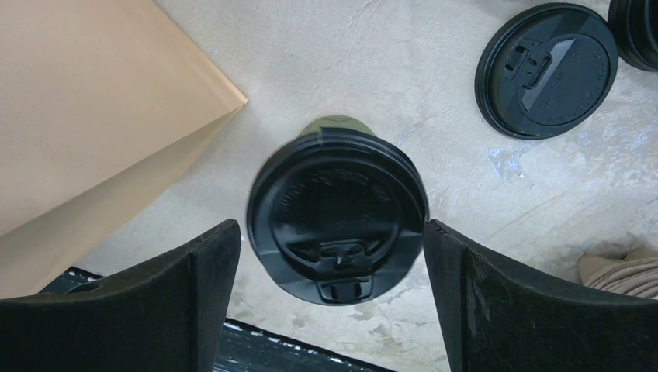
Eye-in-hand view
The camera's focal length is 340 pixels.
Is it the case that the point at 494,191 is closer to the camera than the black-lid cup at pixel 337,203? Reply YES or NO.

NO

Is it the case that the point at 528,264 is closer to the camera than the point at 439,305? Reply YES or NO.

NO

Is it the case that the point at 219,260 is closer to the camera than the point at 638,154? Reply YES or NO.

YES

